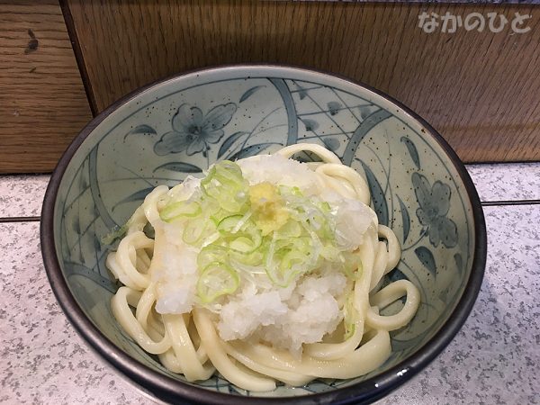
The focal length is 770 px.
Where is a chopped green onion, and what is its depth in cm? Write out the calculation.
Pixel: (217, 282)
Endpoints: (197, 294), (235, 271)
Size in pixels = √((235 - 197)² + (294 - 271)²) = 44 px
Physical size ≈ 1.8 cm
Distance = focal length × physical size / size in pixels = 770 × 1.8 / 44 = 31.5 cm
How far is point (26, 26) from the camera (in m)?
0.340
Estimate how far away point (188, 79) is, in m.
0.354
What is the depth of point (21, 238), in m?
0.383
